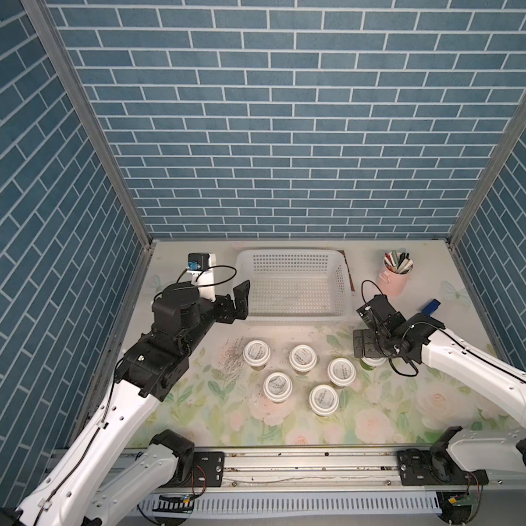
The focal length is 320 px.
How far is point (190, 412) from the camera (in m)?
0.837
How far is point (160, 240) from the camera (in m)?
1.251
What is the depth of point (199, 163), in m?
1.019
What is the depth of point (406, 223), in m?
1.224
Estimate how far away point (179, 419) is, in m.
0.826
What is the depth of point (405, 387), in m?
0.885
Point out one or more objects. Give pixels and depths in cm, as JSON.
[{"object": "yogurt cup", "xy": [278, 387], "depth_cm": 81.6}, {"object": "yogurt cup", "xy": [303, 358], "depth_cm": 86.3}, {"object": "pens in holder", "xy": [399, 263], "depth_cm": 103.4}, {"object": "yogurt cup", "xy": [341, 372], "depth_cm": 84.2}, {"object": "yogurt cup bottom", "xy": [323, 399], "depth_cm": 79.3}, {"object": "red chopsticks packet", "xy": [348, 267], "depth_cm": 113.7}]
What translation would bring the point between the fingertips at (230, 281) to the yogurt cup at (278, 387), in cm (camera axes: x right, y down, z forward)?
10.0, 27.3, 11.0
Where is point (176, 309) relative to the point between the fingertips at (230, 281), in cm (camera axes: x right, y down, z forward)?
-4.0, 3.3, -22.6
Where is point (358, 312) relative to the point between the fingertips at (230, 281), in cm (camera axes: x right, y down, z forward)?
27.5, 6.5, -2.2
